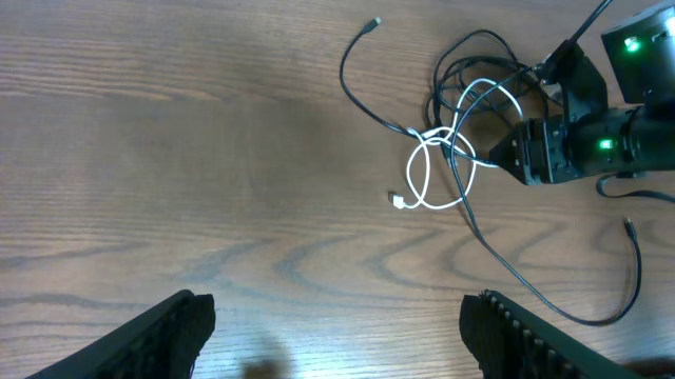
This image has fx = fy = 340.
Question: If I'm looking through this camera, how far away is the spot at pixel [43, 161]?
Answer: I'd estimate 38.7 centimetres.

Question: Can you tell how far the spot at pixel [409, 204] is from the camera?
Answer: Maybe 45.4 centimetres.

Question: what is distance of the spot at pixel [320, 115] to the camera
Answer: It's about 46.3 centimetres away.

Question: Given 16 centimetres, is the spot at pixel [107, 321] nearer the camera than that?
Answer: no

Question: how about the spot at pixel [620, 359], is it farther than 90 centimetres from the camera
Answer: no

